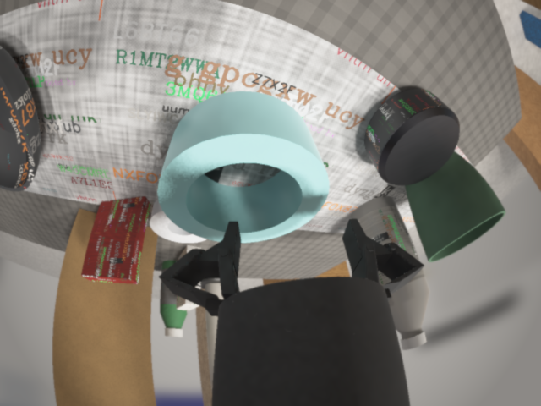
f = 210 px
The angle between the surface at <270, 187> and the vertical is 0 deg.
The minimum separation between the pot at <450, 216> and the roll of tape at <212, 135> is 0.123 m.
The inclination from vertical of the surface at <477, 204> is 2 deg.
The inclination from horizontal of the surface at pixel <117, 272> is 90 deg.
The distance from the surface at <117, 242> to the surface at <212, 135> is 0.143 m.
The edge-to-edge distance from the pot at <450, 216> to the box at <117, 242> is 0.275 m.
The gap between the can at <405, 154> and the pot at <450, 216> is 0.016 m.
